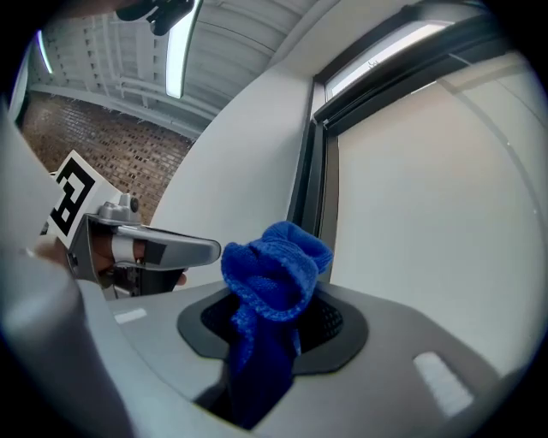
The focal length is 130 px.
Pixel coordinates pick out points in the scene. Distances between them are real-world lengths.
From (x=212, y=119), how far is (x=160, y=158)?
82.9 centimetres

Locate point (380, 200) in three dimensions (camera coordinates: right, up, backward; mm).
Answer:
(220, 35, -223)

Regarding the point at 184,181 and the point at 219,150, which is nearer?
the point at 184,181

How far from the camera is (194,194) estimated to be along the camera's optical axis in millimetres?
233

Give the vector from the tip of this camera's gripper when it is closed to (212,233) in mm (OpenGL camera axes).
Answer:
(-114, 22, -133)

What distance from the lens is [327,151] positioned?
33.7cm

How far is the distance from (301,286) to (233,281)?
43 millimetres

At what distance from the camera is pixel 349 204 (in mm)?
288

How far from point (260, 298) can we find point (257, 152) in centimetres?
34.2

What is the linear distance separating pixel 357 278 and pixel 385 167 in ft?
0.816

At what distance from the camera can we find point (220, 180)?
26.4 centimetres

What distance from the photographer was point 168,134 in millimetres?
1304

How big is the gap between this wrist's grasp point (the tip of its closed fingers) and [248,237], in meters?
0.178

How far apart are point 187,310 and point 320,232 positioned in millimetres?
258

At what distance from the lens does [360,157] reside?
29.8 cm

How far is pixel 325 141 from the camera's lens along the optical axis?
0.346m

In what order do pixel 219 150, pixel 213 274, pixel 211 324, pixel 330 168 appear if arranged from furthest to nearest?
pixel 330 168, pixel 219 150, pixel 213 274, pixel 211 324

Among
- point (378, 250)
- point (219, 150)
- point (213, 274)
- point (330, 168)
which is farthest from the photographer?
point (330, 168)

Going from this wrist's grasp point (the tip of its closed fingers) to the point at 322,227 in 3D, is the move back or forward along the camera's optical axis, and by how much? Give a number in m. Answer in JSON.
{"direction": "forward", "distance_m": 0.163}

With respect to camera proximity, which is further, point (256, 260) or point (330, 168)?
point (330, 168)

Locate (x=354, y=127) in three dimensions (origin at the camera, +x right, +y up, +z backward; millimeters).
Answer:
(267, 300, -343)

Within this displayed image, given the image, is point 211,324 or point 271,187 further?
point 271,187

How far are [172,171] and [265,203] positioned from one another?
1.684 meters

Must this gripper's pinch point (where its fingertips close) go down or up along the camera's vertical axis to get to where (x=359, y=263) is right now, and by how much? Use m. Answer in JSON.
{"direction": "down", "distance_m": 0.039}

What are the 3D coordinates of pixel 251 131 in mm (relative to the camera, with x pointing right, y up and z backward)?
(-65, 247, -328)

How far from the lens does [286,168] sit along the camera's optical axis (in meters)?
0.368

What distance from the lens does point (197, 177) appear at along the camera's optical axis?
0.239 m
